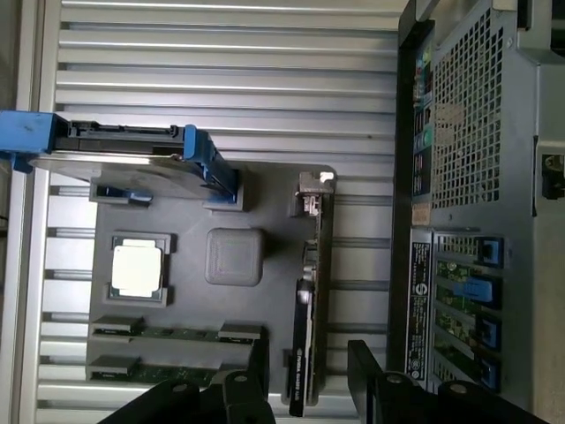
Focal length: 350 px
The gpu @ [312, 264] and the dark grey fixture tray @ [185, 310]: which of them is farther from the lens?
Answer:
The dark grey fixture tray.
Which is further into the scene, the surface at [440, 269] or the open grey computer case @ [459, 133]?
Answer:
The surface at [440, 269].
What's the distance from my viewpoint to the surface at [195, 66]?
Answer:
333mm.
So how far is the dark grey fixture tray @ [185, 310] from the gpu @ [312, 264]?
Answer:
138mm.
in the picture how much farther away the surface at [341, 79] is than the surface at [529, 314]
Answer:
178mm.
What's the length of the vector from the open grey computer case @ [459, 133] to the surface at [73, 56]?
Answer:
353mm.
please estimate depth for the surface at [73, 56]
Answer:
335mm.
